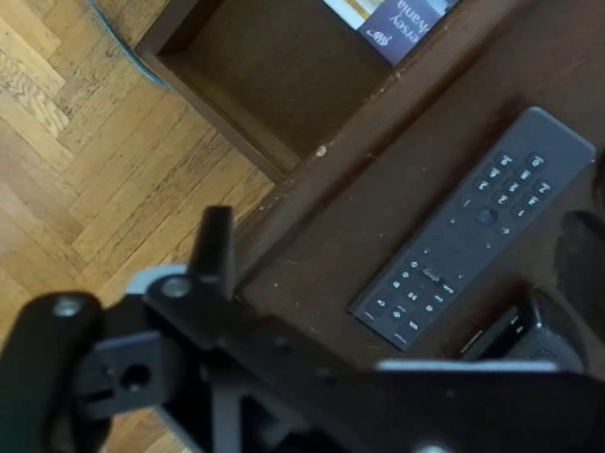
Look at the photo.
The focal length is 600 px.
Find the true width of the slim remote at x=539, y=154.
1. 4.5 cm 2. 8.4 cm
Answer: 1. 4.5 cm
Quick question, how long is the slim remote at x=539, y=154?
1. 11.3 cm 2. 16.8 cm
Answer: 2. 16.8 cm
